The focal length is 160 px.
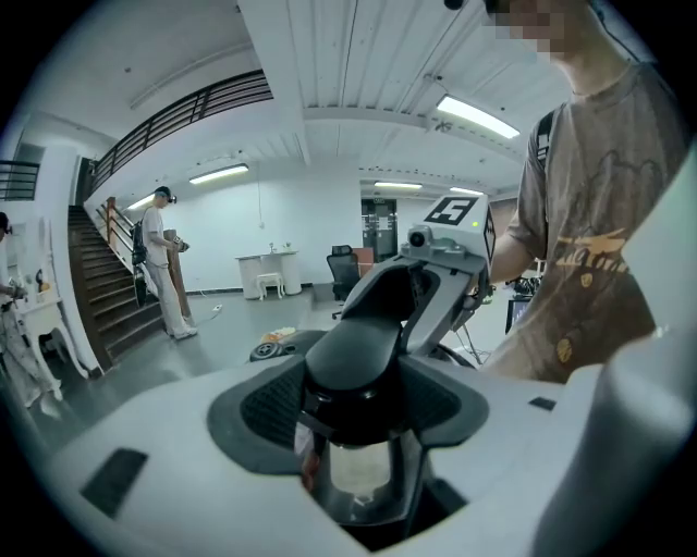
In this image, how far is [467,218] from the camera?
142 millimetres

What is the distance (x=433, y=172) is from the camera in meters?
3.54

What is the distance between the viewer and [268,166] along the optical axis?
2.69 m

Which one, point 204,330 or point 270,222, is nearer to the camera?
point 204,330

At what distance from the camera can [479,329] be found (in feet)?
5.98

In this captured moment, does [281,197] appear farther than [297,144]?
Yes

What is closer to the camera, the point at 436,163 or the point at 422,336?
the point at 422,336

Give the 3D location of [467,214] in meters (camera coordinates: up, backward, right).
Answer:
(0.064, -0.144, 0.124)

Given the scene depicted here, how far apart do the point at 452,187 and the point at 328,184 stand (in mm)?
3434

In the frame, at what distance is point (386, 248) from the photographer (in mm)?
5336

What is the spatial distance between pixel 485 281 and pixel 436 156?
12.930 ft

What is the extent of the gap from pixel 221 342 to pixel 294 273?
164.1 cm

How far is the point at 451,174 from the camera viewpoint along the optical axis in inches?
138.73

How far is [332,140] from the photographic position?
90.48 inches

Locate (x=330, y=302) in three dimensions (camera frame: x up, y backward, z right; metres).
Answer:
(-0.508, -3.025, -0.350)

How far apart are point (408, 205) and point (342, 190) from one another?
9.990 feet

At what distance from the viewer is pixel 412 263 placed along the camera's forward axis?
6.89 inches

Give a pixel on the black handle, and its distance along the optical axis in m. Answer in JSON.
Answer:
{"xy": [354, 359], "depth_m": 0.094}
